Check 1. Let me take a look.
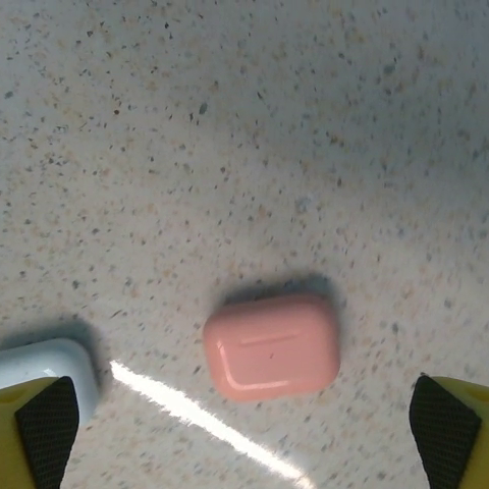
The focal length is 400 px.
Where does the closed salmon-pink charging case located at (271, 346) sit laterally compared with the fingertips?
1.3 centimetres to the right

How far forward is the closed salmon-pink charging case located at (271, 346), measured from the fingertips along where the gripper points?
6.7 centimetres

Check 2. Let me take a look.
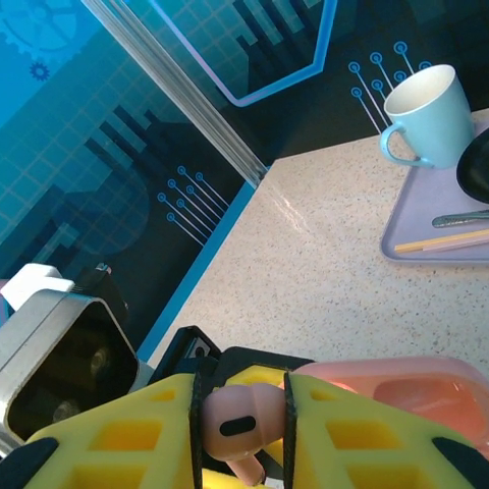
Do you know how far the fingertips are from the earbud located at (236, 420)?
1.4 centimetres

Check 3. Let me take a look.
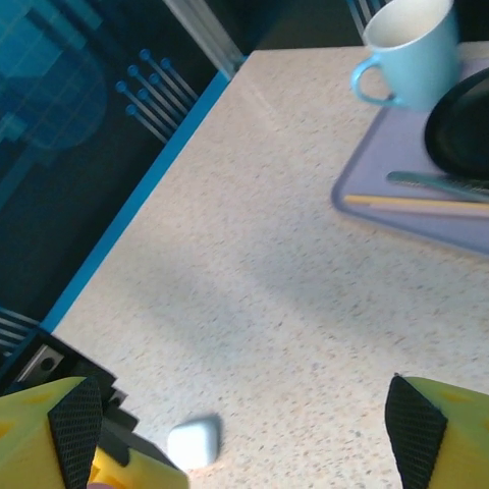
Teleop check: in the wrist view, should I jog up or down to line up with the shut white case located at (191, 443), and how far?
28.9 centimetres down

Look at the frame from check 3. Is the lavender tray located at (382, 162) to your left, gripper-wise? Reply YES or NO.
NO

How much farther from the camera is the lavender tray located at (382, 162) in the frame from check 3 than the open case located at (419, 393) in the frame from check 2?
35.7 centimetres

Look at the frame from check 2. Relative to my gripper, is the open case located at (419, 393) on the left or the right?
right

